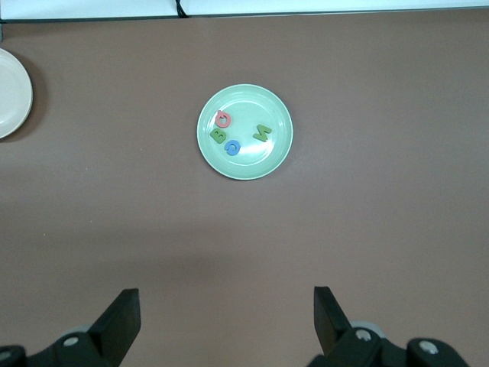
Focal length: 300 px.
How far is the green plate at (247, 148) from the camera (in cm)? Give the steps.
Actual span ≈ 19.8 cm
Edge pixels: (244, 84), (244, 179)
Span in the image = 179 - 84 = 95 px
Depth = focal length · actual span / span in the image = 300 · 19.8 / 95 = 62.5 cm
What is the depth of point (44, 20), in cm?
63.3
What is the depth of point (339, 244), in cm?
63.6
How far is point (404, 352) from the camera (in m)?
0.100
